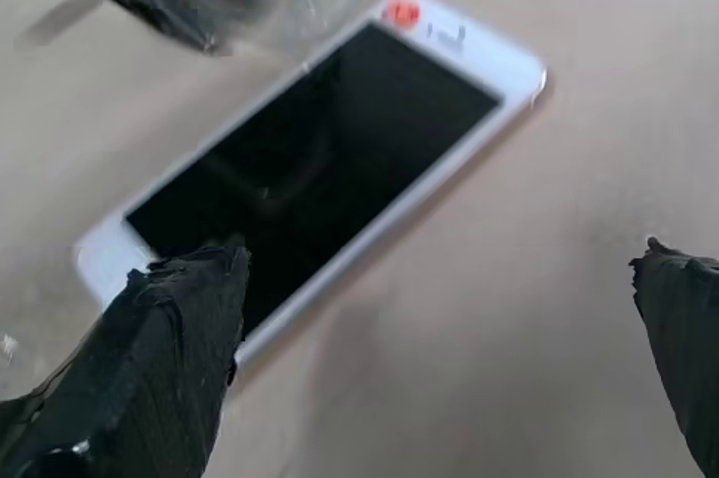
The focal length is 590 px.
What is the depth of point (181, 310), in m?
0.073
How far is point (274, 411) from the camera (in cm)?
11.5
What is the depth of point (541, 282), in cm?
12.2
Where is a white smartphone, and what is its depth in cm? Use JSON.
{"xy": [412, 52], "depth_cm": 16.2}
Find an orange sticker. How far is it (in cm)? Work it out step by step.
Pixel: (403, 14)
Endpoints: (382, 14), (419, 14)
Apparent size = 419 - 382 = 37 px
Physical size ≈ 1.1 cm
Depth = focal length * physical size / apparent size = 590 * 1.1 / 37 = 17.5 cm
